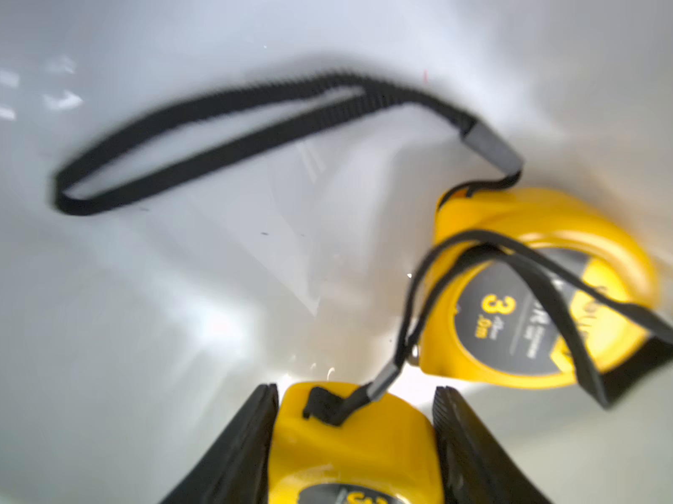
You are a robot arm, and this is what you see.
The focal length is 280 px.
**Camera-to-point at (219, 259) range? A rough figure will do.**
11 cm

**How far does the point at (219, 259) sit from the yellow tape measure at (350, 450)? A rough figure will do.**
7 cm

**Where along the depth axis is the point at (613, 339), counting from the camera? A rough figure will do.**
7 cm

**distance from camera to the yellow tape measure at (350, 450)? A rough figure will do.**
7 cm

**Distance, the point at (613, 339) to the point at (128, 224)? A rough figure will do.**
16 cm

